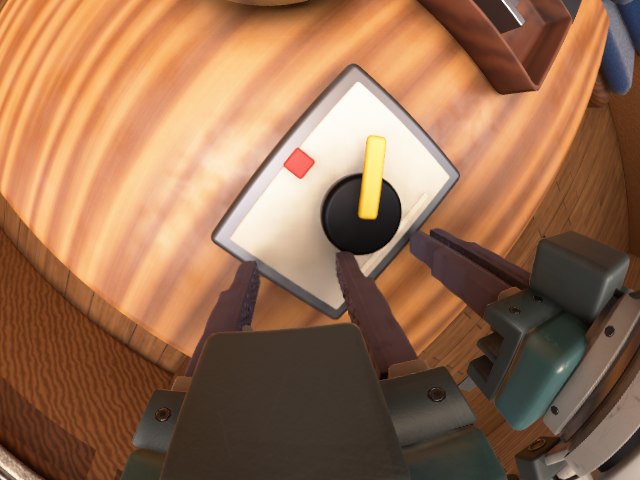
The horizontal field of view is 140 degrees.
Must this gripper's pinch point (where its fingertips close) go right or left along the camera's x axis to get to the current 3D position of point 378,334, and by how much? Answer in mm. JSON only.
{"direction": "right", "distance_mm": 36}

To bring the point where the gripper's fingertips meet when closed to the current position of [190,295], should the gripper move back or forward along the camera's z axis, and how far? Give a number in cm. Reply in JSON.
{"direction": "forward", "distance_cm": 4.7}

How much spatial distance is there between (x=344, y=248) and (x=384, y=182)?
48 mm

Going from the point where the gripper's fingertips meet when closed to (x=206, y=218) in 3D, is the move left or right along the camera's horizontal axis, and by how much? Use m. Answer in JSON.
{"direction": "left", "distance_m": 0.076}

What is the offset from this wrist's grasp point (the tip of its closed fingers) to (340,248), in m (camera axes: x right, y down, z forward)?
(0.028, -0.013, -0.002)

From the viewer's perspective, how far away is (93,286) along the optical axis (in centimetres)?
19.6

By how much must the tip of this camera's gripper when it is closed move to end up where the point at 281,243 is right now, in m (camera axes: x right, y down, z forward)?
(-0.013, -0.016, 0.017)

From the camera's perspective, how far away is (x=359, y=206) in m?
0.152

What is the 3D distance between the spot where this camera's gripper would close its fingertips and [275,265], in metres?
0.028

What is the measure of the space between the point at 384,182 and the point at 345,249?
0.049 m

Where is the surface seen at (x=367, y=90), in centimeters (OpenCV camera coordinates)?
(3.3, -10.3, 15.8)

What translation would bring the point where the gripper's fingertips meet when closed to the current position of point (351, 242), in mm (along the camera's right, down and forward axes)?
(35, -17, -3)

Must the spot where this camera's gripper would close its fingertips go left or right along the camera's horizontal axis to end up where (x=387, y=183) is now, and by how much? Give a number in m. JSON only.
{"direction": "right", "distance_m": 0.057}

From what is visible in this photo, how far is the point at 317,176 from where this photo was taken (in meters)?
0.173

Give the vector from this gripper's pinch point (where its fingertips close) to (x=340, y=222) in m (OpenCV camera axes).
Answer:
(0.027, -0.029, -0.009)

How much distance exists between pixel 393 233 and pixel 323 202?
0.050m

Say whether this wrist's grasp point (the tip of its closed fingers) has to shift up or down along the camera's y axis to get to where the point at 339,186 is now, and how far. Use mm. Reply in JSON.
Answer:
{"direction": "up", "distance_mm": 50}

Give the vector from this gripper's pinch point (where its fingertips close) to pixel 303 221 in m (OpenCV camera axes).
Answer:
(0.003, -0.031, 0.015)

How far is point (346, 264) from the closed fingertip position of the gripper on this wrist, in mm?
36

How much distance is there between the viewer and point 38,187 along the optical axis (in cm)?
15.1
